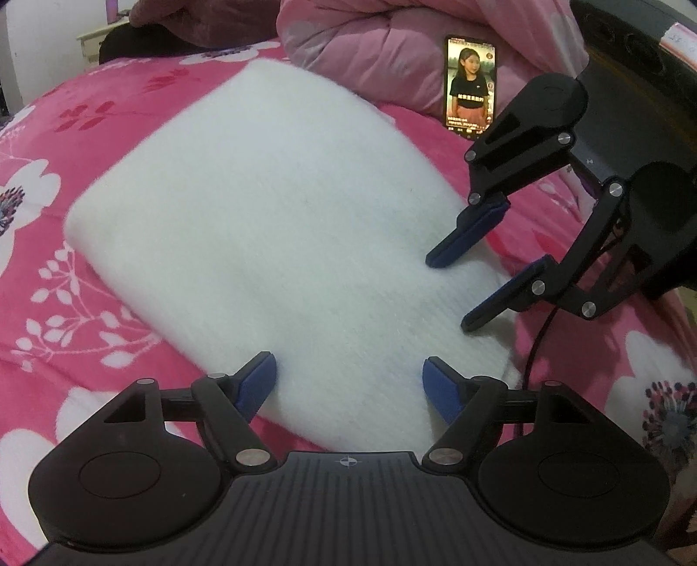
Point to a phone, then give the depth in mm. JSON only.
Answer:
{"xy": [469, 80], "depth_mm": 358}

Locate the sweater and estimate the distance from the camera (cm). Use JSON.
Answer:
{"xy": [270, 217], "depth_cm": 17.7}

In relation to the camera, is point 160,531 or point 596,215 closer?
point 160,531

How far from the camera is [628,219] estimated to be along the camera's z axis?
107 millimetres

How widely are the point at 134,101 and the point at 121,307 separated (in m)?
0.418

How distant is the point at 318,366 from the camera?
0.502 feet

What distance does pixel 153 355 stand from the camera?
0.567 feet

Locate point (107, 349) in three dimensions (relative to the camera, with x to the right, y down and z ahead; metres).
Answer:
(-0.158, 0.040, 0.168)

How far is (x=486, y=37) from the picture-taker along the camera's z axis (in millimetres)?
328

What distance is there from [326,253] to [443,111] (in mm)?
341

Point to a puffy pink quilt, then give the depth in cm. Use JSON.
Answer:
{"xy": [392, 47], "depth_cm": 33.7}

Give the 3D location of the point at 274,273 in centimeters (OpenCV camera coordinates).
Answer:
(-3.9, -0.8, 16.5)

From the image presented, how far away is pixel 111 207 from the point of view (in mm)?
167

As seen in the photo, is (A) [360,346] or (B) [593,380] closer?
(A) [360,346]

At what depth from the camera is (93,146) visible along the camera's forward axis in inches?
11.82

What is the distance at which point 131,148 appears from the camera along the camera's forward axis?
0.973ft

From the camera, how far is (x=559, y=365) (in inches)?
8.31

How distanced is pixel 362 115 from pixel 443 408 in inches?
8.04

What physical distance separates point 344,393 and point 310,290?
54mm

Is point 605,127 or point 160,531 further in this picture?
point 605,127
